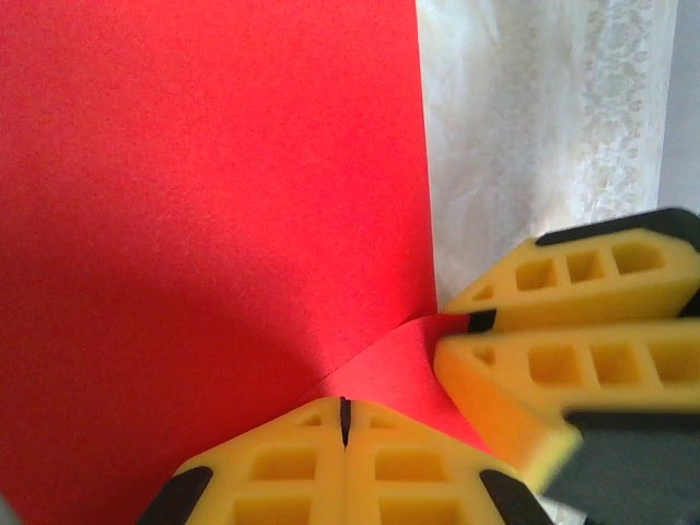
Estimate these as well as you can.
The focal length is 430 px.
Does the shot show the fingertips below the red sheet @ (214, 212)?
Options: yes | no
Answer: yes
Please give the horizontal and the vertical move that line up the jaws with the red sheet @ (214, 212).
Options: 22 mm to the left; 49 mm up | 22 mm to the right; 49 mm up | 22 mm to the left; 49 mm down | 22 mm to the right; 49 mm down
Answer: 22 mm to the left; 49 mm up
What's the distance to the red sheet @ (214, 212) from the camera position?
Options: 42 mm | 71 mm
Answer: 71 mm
